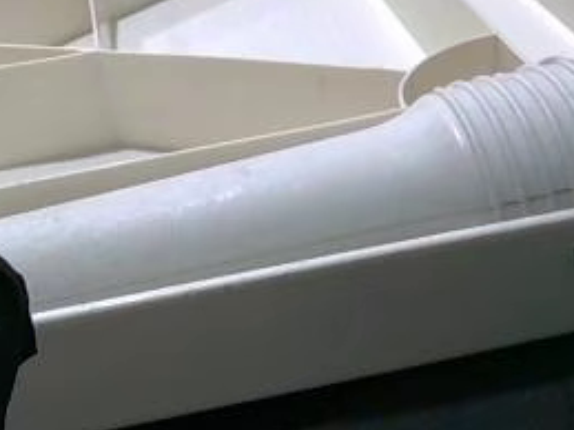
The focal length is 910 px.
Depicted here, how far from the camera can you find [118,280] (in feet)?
0.577

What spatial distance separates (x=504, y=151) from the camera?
0.180m

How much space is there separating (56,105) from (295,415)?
0.133m

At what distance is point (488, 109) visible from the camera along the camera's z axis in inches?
7.27

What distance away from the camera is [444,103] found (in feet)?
0.622

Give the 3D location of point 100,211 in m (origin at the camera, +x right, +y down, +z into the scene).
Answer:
(-0.038, -0.001, 0.184)

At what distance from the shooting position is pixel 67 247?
0.588 ft

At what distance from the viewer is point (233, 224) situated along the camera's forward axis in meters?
0.179

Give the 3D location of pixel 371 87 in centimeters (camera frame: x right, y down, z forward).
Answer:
(2.1, -3.2, 23.1)

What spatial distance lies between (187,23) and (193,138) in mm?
106

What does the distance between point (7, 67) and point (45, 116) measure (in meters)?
0.018

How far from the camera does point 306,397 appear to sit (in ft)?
0.619

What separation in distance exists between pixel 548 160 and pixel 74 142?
0.493ft

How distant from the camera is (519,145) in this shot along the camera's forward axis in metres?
0.180

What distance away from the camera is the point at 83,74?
26.7cm

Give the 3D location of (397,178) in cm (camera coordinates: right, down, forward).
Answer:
(2.2, -0.7, 18.0)
